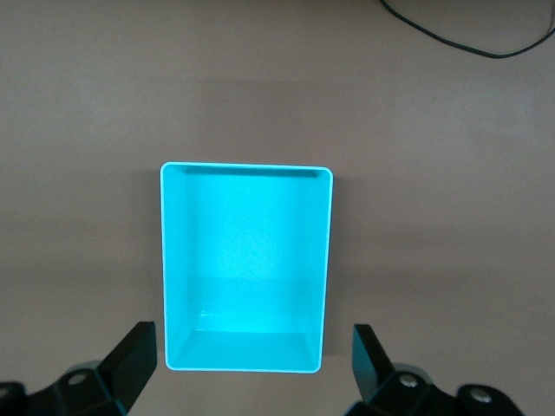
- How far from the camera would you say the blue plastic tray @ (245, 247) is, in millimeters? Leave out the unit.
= 579
